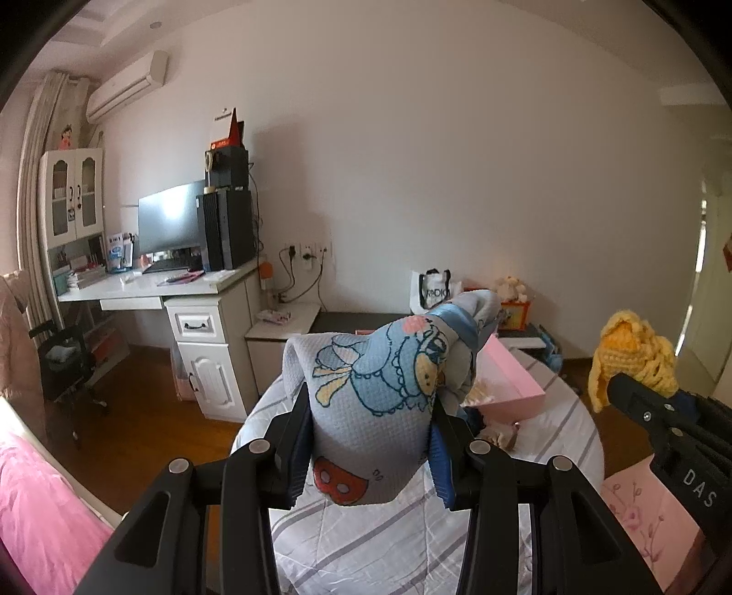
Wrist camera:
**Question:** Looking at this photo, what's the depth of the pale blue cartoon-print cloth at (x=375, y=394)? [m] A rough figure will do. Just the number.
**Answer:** 0.09

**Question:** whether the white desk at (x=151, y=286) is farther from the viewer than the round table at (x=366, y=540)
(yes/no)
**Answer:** Yes

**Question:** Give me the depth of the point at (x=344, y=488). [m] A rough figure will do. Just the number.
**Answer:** 0.09

